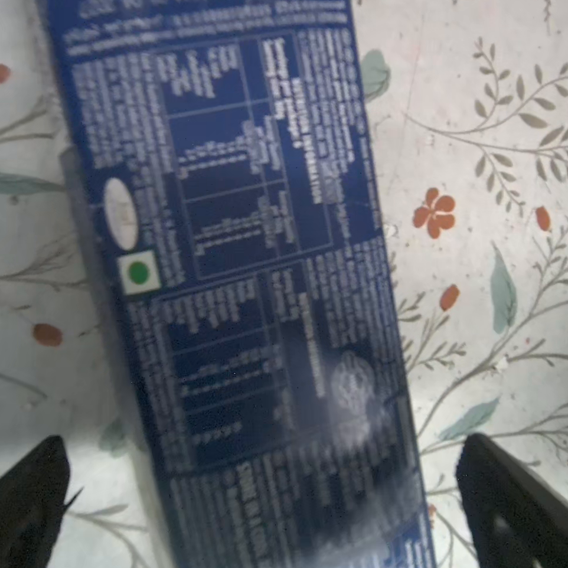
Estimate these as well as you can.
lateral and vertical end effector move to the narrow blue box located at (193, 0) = 15 mm to the left, 91 mm up
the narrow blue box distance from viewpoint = 84 mm
